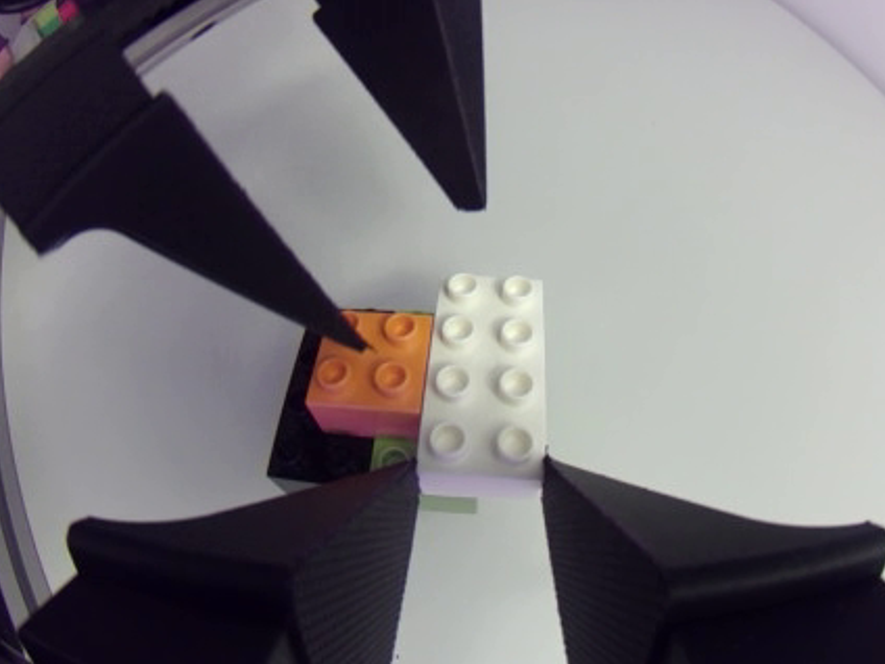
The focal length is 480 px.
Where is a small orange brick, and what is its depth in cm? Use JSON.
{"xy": [364, 395], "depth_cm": 12.4}
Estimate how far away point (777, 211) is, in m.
0.253
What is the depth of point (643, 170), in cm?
25.4
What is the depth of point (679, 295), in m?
0.225
